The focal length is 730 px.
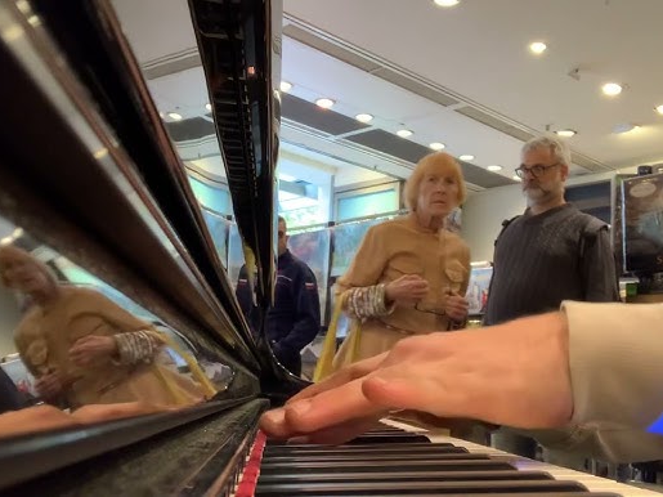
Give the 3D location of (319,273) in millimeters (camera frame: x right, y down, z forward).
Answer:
(-97, 209, 6050)

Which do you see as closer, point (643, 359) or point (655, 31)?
point (643, 359)

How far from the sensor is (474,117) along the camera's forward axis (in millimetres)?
5783

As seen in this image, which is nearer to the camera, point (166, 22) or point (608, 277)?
point (166, 22)

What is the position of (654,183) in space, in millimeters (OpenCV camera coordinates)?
(1302, -262, 2965)

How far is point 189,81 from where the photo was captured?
51cm

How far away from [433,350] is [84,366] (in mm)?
356

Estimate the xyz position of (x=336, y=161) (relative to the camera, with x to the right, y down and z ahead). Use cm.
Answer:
(5, -91, 761)

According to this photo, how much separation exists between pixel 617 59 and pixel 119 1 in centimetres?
487

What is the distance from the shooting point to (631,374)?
1.66ft

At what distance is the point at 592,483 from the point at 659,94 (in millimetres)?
5259

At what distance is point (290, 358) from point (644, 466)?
1.41 meters

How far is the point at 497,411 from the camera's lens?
21.4 inches

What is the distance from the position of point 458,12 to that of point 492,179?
354cm

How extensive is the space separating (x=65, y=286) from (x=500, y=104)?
5490mm

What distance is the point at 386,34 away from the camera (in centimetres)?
446

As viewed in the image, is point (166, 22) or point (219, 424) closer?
point (166, 22)

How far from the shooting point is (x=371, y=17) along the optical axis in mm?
4238

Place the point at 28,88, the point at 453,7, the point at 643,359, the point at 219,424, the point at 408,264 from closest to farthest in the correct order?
1. the point at 28,88
2. the point at 643,359
3. the point at 219,424
4. the point at 408,264
5. the point at 453,7

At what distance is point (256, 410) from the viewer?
3.13 feet

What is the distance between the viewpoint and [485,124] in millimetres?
5908

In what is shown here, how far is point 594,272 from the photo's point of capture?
2.14 metres

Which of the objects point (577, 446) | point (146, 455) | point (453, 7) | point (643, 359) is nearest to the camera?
point (146, 455)
